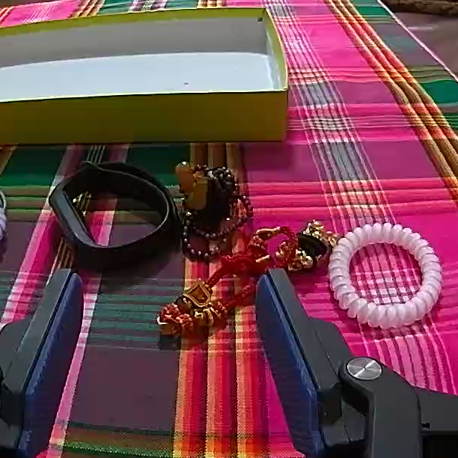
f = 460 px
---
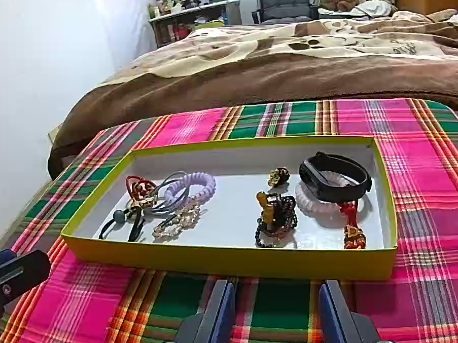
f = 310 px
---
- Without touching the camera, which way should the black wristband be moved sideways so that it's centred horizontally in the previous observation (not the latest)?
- right
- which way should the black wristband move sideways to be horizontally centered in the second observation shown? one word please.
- left
